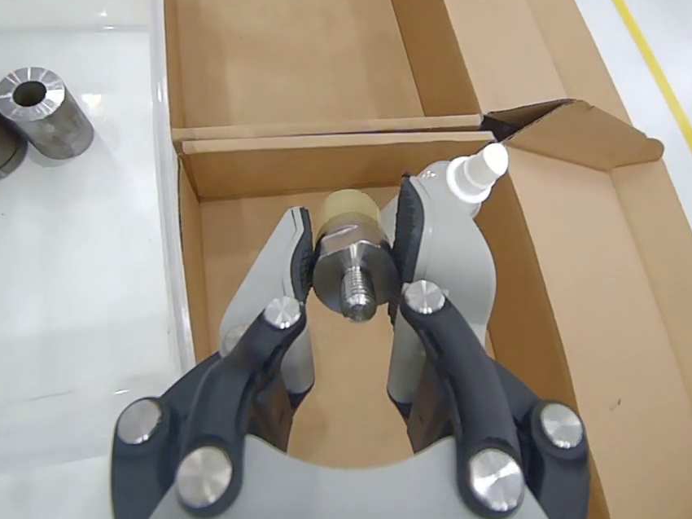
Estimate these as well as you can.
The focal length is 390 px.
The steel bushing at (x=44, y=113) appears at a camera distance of 22.3cm.
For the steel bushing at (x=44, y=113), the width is 3.8cm.
